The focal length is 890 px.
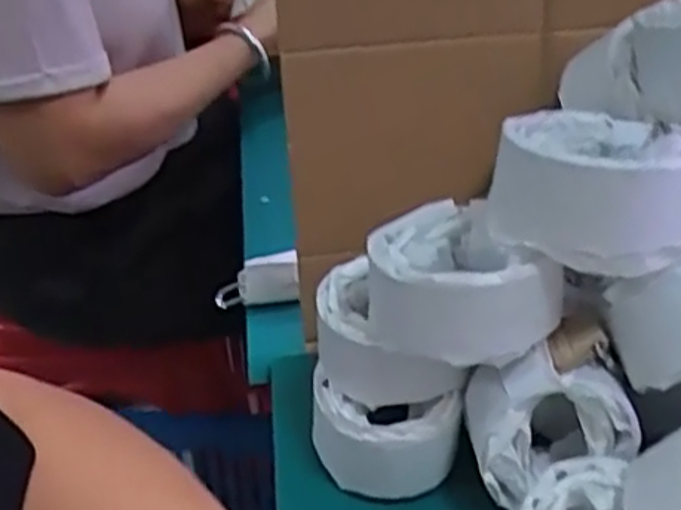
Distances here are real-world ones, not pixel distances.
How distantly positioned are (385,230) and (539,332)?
0.096 meters

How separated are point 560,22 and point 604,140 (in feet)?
0.408

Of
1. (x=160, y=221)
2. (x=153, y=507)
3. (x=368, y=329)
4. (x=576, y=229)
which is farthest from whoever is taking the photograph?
(x=160, y=221)

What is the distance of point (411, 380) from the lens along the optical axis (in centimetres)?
49.8

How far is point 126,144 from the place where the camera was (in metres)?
0.789

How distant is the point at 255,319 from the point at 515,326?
10.82 inches

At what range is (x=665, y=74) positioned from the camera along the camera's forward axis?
0.457m

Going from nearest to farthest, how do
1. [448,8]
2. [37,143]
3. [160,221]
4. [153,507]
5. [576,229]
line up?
[153,507] < [576,229] < [448,8] < [37,143] < [160,221]

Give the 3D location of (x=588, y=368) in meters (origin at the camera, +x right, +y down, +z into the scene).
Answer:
(0.128, 0.059, 0.458)

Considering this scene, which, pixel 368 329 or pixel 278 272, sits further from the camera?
pixel 278 272

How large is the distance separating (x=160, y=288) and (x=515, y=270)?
2.165ft

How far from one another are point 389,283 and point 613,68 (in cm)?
17.7

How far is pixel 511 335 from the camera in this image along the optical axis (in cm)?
43.8

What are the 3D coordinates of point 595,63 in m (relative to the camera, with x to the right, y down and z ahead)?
(0.149, -0.112, 0.515)

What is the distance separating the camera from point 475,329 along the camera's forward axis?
43.2cm

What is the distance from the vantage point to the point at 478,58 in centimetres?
64.9

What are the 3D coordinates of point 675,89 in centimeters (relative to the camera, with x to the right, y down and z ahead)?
(17.3, -8.5, 45.5)

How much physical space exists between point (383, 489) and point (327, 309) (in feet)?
0.370

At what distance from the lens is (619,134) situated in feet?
1.511

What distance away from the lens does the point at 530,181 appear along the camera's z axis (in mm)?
411

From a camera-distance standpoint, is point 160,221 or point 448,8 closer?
point 448,8

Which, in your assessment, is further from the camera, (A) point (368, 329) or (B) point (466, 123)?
(B) point (466, 123)

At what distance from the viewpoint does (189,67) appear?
2.673 ft
